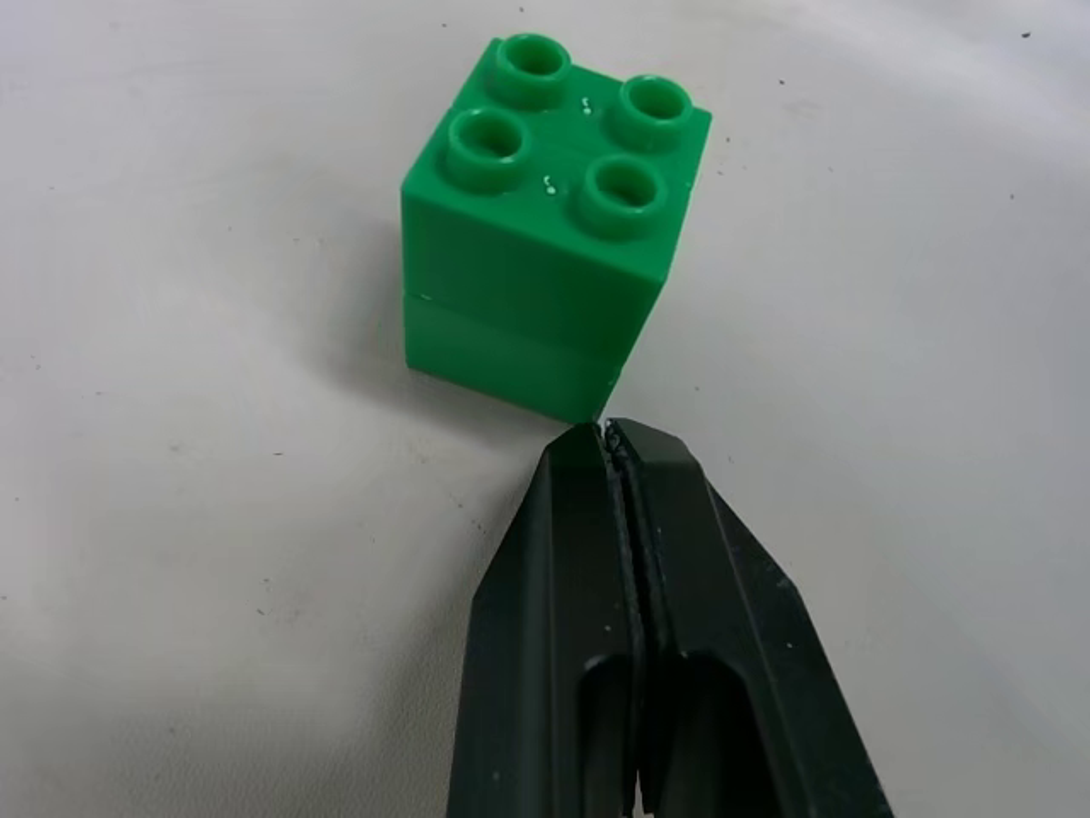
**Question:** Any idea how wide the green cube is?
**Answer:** 0.033 m

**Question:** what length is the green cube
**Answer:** 0.048 m

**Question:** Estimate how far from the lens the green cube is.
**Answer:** 0.078 m

